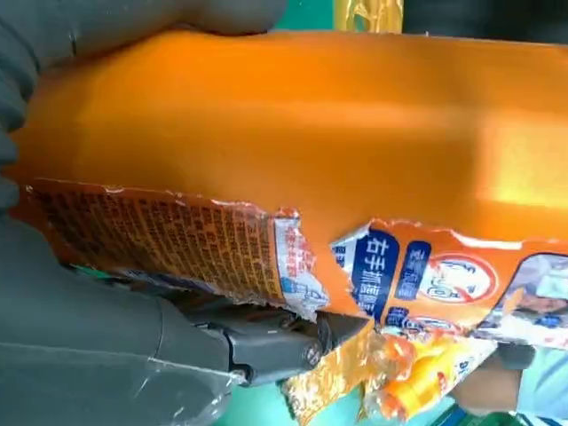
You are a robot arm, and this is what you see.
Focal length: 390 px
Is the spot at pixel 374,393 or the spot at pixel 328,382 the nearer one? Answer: The spot at pixel 328,382 is closest.
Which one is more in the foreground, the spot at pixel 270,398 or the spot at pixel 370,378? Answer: It looks like the spot at pixel 270,398 is nearer.
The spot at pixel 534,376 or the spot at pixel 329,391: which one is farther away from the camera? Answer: The spot at pixel 534,376 is more distant.
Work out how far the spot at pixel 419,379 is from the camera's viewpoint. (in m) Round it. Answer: The spot at pixel 419,379 sits about 0.50 meters away.
